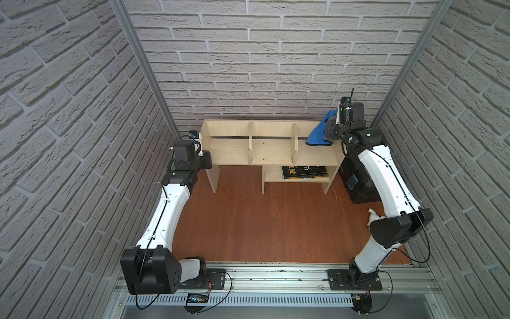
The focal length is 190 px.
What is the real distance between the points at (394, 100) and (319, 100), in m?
0.374
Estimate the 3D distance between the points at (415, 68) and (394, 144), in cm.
35.0
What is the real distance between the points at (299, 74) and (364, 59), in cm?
29.4
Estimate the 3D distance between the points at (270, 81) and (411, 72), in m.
0.646
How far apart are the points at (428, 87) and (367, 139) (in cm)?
53.9
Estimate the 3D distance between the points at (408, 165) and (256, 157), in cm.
70.1
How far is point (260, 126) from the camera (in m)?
0.824
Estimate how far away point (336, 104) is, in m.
1.058
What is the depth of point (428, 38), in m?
0.778
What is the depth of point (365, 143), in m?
0.509
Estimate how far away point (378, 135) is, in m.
0.522
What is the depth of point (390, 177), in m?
0.477
